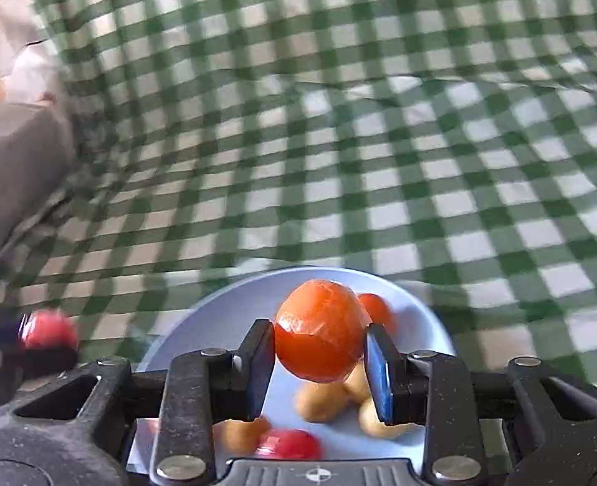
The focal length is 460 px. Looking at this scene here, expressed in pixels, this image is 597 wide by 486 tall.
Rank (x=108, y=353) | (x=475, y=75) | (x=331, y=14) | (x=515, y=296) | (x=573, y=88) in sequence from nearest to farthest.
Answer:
1. (x=515, y=296)
2. (x=108, y=353)
3. (x=573, y=88)
4. (x=475, y=75)
5. (x=331, y=14)

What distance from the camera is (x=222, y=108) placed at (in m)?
0.65

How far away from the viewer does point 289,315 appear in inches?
5.87

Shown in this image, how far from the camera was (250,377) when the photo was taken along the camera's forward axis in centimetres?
10.4

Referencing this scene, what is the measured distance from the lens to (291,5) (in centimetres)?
61.1

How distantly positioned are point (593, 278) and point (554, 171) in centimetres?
15.1

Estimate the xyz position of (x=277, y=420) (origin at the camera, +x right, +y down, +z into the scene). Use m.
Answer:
(-0.014, 0.111, 0.277)

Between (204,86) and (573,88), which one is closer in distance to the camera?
(573,88)

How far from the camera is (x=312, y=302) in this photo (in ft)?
0.49

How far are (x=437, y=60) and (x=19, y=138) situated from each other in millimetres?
577

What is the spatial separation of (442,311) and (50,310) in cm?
36.4

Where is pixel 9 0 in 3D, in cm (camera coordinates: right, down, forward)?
(-53.4, -43.0, 64.4)

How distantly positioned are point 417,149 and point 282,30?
0.29m

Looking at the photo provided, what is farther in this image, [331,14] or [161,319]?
[331,14]

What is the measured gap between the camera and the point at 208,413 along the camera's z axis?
76mm

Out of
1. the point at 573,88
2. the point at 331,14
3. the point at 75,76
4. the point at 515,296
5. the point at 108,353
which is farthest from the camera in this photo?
the point at 75,76

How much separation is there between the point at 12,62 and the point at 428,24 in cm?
70.6

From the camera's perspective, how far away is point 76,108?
0.65 metres

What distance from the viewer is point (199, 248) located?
1.482 feet

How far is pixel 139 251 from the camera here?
0.47 metres

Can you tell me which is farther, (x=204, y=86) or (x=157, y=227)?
(x=204, y=86)

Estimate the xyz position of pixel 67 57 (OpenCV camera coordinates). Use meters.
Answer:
(-0.377, -0.294, 0.647)

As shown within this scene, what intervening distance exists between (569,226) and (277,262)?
0.825 ft
